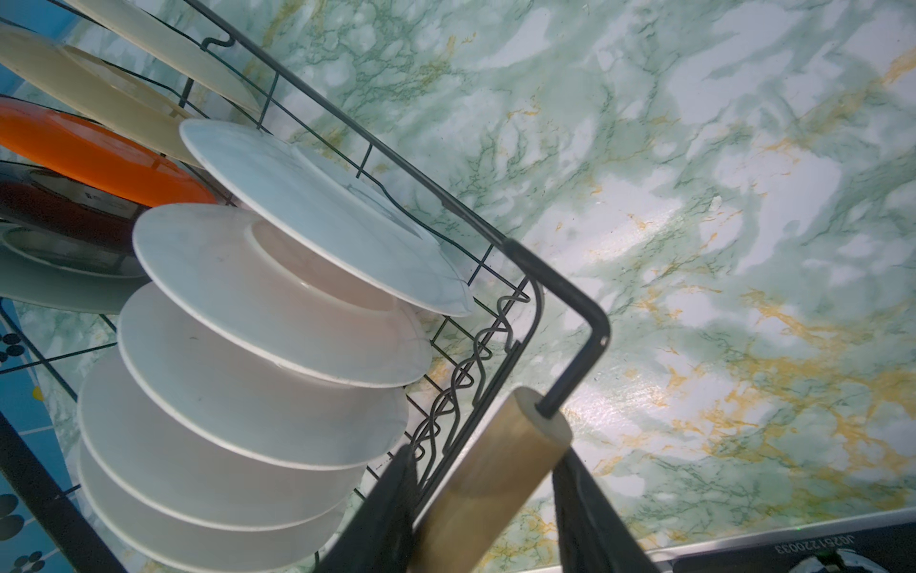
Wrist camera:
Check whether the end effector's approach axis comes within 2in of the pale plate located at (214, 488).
Nope.
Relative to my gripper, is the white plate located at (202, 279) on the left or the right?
Left.
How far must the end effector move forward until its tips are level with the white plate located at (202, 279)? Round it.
0.07m.
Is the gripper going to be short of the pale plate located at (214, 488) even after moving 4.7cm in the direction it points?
Nope.
